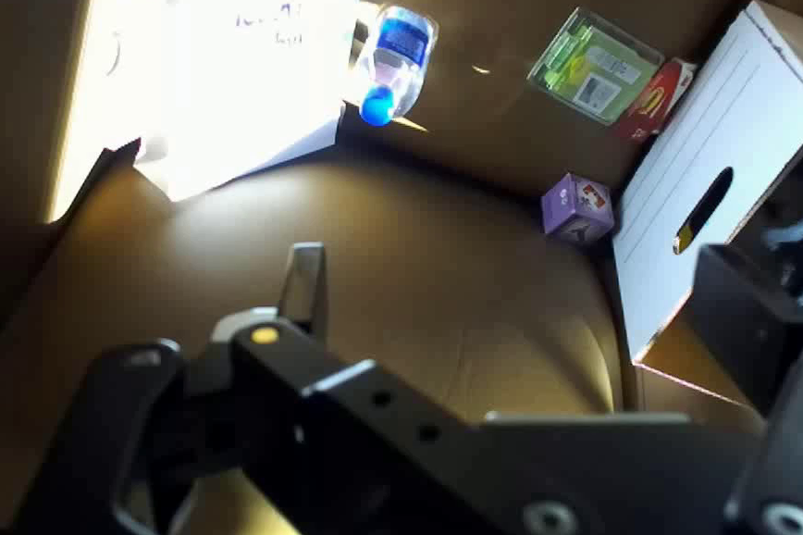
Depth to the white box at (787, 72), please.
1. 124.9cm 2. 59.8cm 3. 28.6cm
2
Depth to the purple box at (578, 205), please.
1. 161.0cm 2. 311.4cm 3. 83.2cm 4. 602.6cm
3
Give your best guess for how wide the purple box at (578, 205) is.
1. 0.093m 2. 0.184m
1
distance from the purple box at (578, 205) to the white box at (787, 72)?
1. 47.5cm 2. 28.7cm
2
